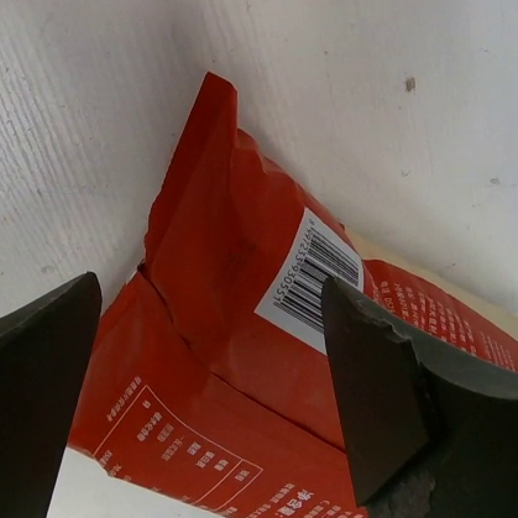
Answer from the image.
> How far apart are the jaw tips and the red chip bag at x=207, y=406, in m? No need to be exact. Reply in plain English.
Distance from the claw tips to the red chip bag at x=207, y=406 is estimated at 0.06m.
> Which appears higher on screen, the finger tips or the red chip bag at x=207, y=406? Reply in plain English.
The finger tips are higher in the 2D image.
